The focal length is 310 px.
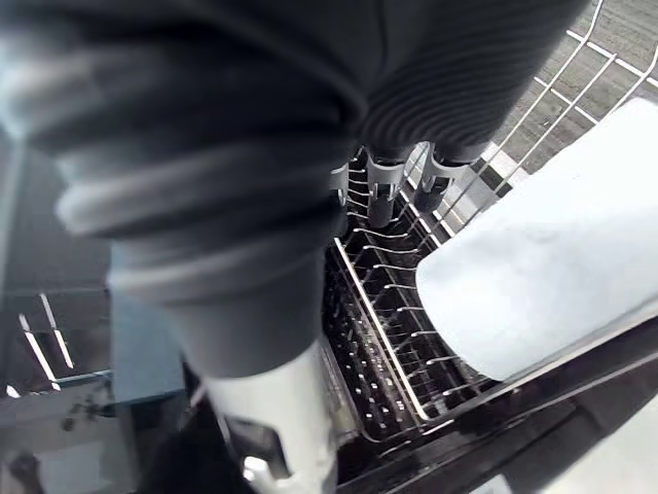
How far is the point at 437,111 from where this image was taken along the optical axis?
0.077m

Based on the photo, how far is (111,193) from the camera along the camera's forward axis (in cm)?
5.1

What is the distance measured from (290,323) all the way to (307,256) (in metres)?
0.015

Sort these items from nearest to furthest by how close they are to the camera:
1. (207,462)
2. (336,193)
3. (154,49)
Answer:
(154,49) < (336,193) < (207,462)

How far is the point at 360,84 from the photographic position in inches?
2.29

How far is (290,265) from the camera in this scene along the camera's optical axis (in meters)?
0.062

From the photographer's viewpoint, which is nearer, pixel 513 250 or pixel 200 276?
pixel 200 276

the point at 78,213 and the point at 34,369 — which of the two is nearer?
the point at 78,213

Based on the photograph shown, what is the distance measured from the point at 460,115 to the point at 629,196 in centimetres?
6.3

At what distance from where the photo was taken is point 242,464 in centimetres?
7.4

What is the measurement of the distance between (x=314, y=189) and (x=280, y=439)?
0.058m

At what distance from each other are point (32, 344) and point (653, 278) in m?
0.333

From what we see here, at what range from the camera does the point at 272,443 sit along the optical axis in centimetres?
7.3

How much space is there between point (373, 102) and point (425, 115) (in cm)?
1.7

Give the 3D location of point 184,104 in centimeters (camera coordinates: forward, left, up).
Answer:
(4.5, 2.0, 2.3)

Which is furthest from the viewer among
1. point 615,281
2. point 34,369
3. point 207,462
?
point 34,369

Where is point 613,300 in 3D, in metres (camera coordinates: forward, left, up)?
(0.089, -0.084, -0.012)

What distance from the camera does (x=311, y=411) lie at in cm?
7.7

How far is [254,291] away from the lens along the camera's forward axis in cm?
6.0

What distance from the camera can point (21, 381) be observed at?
205 millimetres

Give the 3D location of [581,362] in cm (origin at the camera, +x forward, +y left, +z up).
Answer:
(12.6, -10.6, -4.2)

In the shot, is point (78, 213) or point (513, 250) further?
point (513, 250)

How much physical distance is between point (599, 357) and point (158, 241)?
0.159m
